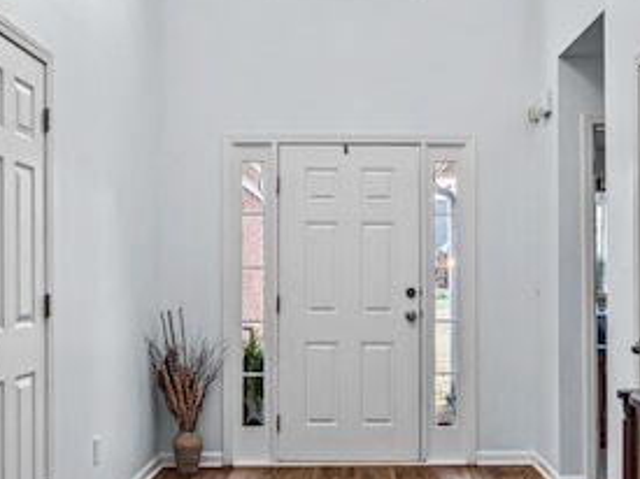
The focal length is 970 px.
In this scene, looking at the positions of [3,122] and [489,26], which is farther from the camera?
[489,26]

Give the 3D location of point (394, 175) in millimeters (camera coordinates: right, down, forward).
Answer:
(455, -390, 5837)

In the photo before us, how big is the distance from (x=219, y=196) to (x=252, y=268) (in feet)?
1.57

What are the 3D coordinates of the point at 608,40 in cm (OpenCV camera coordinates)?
(126, -87, 409)

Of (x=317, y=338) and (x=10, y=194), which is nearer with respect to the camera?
(x=10, y=194)

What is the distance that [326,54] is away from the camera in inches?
230

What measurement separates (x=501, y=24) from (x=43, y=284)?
10.8 feet

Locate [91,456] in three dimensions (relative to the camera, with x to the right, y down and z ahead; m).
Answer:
(-1.01, 0.97, 4.48)

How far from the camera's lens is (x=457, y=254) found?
19.1 feet

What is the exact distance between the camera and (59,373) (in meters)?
4.03

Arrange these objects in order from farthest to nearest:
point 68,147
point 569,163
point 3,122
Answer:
point 569,163
point 68,147
point 3,122

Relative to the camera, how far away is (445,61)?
19.1 ft

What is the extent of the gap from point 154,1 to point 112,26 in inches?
36.1

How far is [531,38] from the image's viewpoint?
5741 mm

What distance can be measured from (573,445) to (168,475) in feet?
7.41

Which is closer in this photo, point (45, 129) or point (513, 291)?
point (45, 129)

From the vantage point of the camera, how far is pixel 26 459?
11.9 ft

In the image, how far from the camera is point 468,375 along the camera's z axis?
5.78 metres

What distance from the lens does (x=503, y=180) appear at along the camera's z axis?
19.0 feet

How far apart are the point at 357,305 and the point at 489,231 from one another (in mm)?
917

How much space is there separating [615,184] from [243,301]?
2.63m

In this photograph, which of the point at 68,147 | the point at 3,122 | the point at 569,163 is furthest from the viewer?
the point at 569,163

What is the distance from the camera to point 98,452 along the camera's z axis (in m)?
4.59
